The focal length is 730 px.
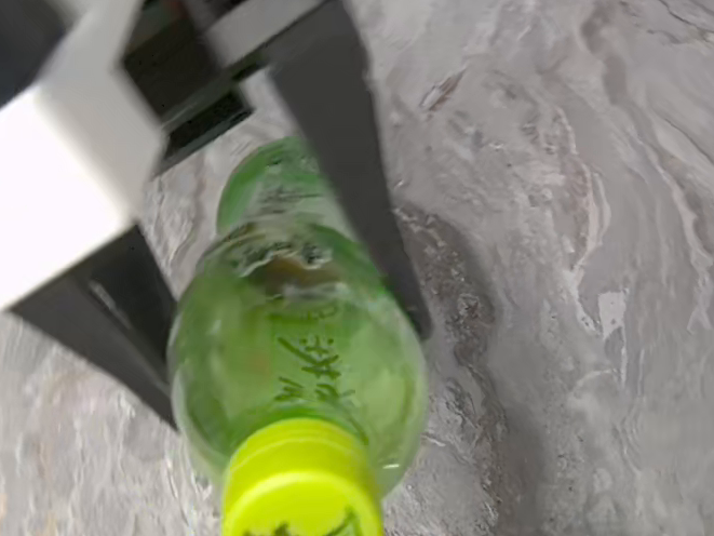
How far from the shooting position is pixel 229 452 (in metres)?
0.145

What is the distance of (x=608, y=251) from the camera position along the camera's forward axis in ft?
1.713

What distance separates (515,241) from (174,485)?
272 mm

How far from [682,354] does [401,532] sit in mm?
237

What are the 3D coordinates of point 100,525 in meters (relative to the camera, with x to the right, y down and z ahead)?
(-0.132, 0.124, 0.360)

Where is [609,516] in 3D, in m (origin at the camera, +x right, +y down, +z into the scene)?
(0.152, 0.141, 0.435)

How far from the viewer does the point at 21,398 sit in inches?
14.80

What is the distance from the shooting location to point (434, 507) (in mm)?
408

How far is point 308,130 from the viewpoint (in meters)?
0.170

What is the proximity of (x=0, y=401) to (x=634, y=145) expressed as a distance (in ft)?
1.553

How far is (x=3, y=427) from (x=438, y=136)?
330mm

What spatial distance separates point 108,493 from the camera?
367 millimetres

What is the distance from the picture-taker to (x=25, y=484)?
0.359m

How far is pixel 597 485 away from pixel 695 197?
0.241 metres

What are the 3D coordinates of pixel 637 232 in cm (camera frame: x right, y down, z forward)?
(20.2, -2.2, 53.6)

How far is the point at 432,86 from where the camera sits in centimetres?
54.4

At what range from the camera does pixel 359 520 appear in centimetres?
12.4

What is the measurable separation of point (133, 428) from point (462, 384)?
19.6cm
